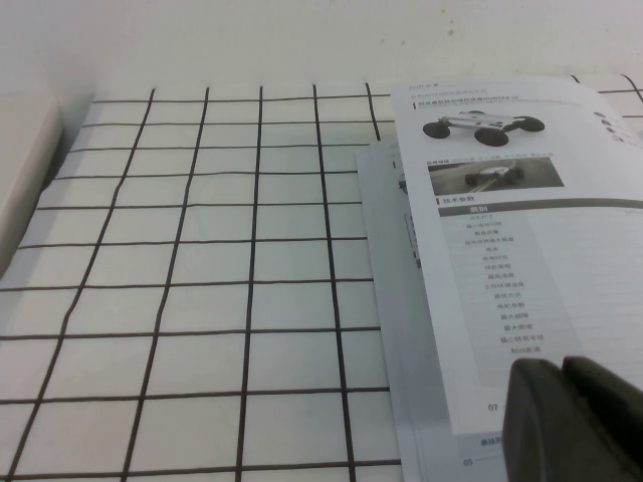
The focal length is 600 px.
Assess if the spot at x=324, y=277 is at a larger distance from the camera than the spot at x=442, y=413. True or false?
True.

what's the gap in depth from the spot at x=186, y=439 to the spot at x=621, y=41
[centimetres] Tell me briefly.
Just about 28.0 cm.

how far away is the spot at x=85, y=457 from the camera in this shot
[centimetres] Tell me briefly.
28.4 cm from the camera.

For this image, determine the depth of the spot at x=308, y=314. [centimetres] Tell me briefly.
Roughly 35.0 cm.

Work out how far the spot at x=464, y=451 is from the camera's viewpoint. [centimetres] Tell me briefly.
That's 28.1 cm.

